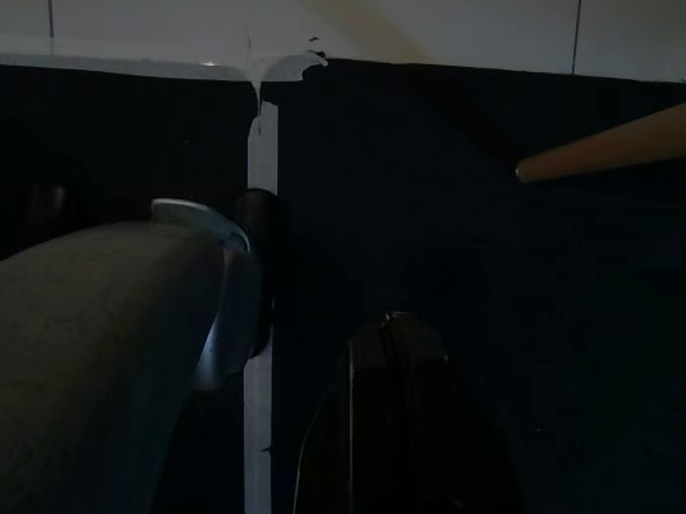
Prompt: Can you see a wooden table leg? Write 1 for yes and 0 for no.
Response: 1

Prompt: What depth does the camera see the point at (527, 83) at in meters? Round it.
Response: Roughly 0.60m.

